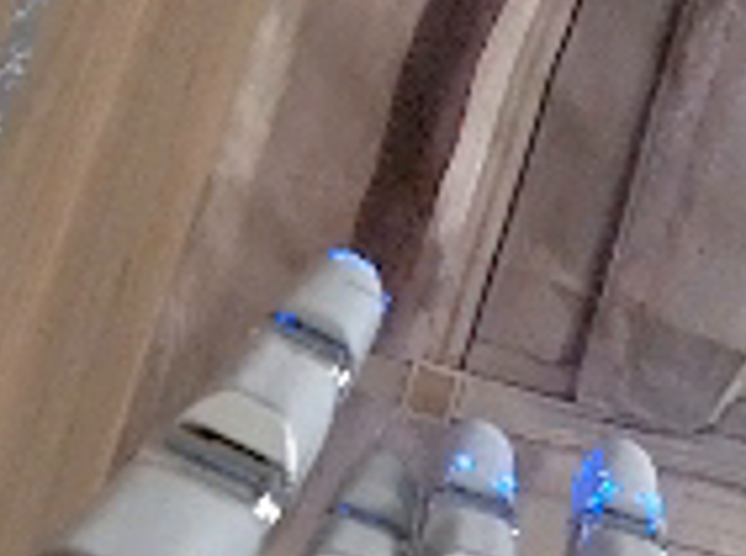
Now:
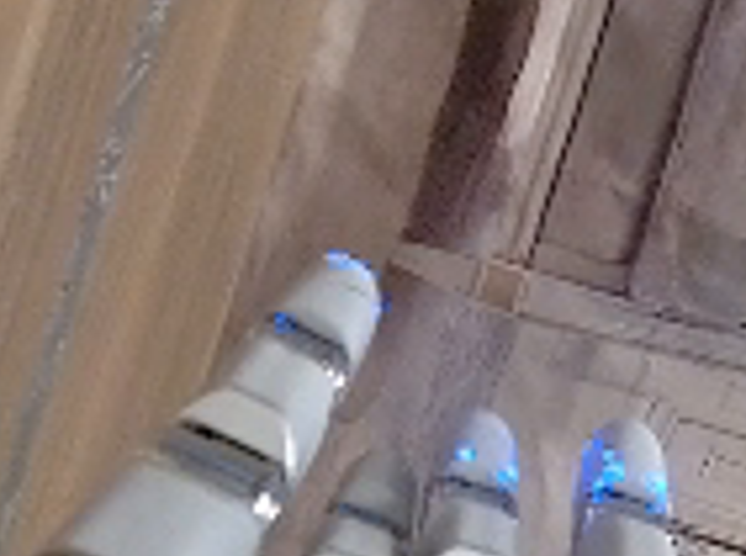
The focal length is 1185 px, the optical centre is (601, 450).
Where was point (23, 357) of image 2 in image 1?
out of view
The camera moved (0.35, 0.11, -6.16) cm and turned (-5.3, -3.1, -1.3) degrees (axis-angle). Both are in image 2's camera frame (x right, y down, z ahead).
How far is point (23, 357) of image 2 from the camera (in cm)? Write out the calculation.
Match in image 1: out of view, so can't triangulate
Estimated depth ~ 35.6 cm
